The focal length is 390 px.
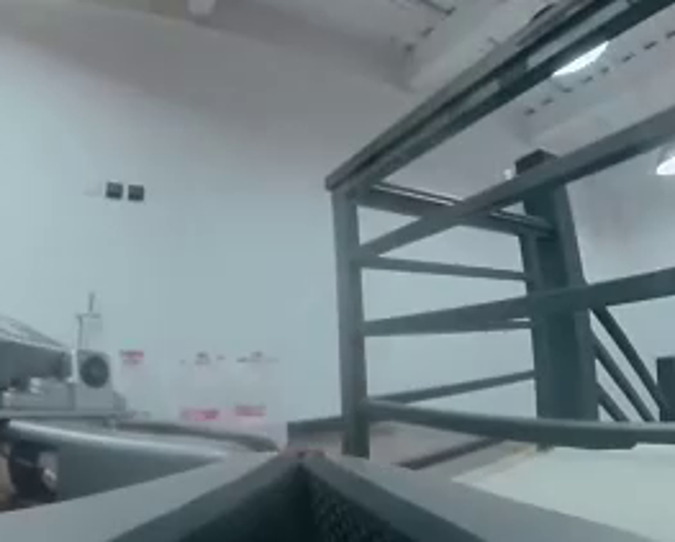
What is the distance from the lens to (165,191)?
91.46 inches

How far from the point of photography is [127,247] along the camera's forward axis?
2.14 meters

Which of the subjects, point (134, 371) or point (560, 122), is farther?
point (560, 122)

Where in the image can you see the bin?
[642, 502]

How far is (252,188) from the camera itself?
103.54 inches

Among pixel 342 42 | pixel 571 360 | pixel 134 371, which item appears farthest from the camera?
pixel 342 42

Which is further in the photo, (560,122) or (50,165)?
(560,122)

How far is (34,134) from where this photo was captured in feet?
6.39

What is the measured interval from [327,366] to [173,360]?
1009 mm

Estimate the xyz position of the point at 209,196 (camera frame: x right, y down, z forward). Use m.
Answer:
(-0.851, -0.495, 2.462)

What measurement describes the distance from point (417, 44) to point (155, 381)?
381.4cm

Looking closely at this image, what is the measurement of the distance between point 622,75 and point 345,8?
3.44 meters

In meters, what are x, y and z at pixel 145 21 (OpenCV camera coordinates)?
(-1.451, -1.909, 2.432)

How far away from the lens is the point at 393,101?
3562 millimetres

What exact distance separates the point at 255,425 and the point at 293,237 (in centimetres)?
127.0

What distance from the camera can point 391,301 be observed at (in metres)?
2.91

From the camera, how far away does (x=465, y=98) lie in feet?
2.33

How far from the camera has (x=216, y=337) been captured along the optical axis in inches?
89.21
